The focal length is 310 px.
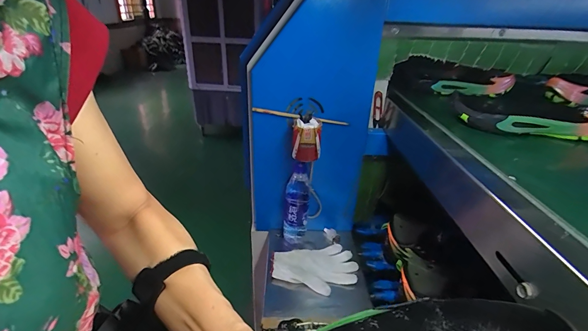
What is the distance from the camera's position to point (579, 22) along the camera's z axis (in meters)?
0.808

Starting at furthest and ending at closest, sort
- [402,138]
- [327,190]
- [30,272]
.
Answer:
[327,190], [402,138], [30,272]

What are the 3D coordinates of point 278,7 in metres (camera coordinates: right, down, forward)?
(-0.040, -0.391, 0.767)

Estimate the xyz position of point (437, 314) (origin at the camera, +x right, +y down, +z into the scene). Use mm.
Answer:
(99, 103, 215)

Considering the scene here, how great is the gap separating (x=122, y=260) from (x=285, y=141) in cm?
47.0

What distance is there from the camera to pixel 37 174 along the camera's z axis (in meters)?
0.180

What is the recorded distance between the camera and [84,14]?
0.246 metres

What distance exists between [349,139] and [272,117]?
22.1 centimetres

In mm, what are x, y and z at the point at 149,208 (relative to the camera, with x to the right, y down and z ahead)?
(-168, 49, 361)

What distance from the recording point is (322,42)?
0.742 meters

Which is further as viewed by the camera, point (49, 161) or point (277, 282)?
point (277, 282)

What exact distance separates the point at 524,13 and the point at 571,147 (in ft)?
1.640

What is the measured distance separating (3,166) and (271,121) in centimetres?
59.4

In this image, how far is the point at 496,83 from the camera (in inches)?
29.63

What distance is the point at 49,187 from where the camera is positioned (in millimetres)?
188

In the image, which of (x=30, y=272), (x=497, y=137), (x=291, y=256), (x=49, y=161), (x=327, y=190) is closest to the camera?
(x=30, y=272)

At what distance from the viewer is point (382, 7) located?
2.074 ft

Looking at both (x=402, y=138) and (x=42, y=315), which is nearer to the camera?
(x=42, y=315)

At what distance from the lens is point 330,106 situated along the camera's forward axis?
82.6cm

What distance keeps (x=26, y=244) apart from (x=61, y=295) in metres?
0.038

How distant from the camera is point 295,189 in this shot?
79.2cm

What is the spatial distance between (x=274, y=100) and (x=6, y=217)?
811mm

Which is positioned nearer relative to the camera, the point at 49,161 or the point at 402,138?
the point at 49,161
